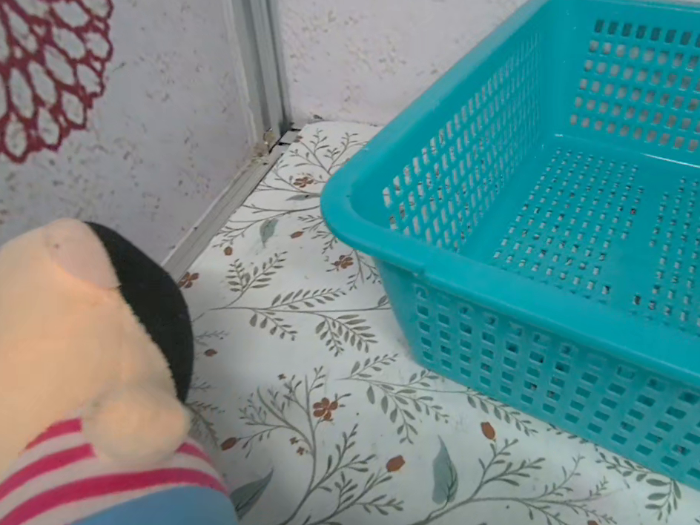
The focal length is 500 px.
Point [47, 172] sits 33 cm from the camera.
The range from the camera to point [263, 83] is 52 cm.
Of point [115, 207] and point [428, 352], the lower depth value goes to point [428, 352].
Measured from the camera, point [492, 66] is 31 cm away.
